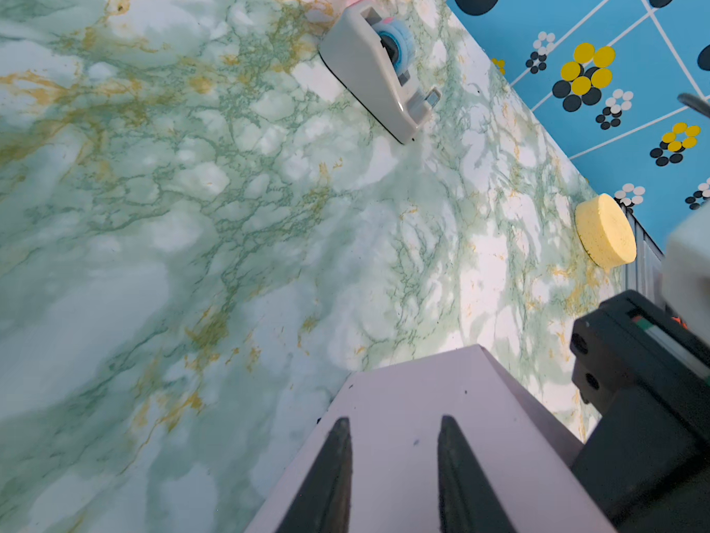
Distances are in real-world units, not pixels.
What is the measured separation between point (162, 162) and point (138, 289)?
0.245ft

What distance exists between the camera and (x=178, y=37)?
251 millimetres

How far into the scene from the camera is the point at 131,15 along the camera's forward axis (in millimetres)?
239

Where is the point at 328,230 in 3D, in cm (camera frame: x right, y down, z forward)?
(-1.8, -2.7, 26.9)

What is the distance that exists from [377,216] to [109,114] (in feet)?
0.619

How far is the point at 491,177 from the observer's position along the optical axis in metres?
0.398

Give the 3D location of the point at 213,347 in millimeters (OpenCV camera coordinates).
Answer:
(-78, 41, 212)

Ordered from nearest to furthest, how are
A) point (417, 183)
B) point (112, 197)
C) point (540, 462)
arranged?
point (540, 462) → point (112, 197) → point (417, 183)

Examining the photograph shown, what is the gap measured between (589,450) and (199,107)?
274 millimetres

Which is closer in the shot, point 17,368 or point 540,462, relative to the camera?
point 540,462

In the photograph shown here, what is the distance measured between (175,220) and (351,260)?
4.72 inches

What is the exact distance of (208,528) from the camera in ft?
0.627

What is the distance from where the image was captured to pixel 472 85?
436mm

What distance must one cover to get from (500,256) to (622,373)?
0.880 feet

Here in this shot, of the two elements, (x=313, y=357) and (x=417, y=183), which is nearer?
(x=313, y=357)

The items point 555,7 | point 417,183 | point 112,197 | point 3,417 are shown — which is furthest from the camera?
point 555,7

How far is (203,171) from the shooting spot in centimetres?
23.5

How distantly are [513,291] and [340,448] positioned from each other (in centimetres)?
32.3

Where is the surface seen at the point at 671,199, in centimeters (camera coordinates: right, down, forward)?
(54.8, -10.6, 53.9)

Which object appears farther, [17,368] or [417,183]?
[417,183]

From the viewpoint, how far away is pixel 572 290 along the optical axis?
417 mm

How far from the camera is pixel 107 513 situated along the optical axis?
177 millimetres

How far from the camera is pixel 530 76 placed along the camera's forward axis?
520 mm
